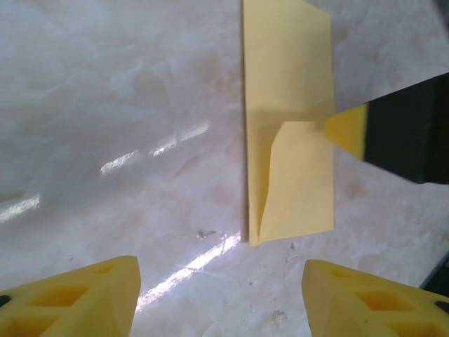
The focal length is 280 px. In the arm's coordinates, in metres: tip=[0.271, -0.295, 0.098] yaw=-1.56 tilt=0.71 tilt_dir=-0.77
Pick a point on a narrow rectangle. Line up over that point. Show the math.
Narrow rectangle: pixel (286, 84)
Spot straight below the gripper: (148, 230)
Error right in the image ≈ 0.106 m
Error up in the image ≈ 0.107 m
Image right, in the arm's axes = (cos(yaw), sin(yaw)) = (cos(-1.56), sin(-1.56)) = (0.011, -1.000)
Image up, in the arm's axes = (-sin(yaw), cos(yaw)) = (1.000, 0.011)
Move = error right × image right + error up × image up = 0.106 × (0.011, -1.000) + 0.107 × (1.000, 0.011) = (0.108, -0.105) m
Target = tip + move = (0.271, -0.295) + (0.108, -0.105) = (0.379, -0.400) m
Distance to move = √(0.108² + (-0.105)²) = 0.151 m
Lined up already (within 0.02 m)? 0.151 ≥ 0.02, so no
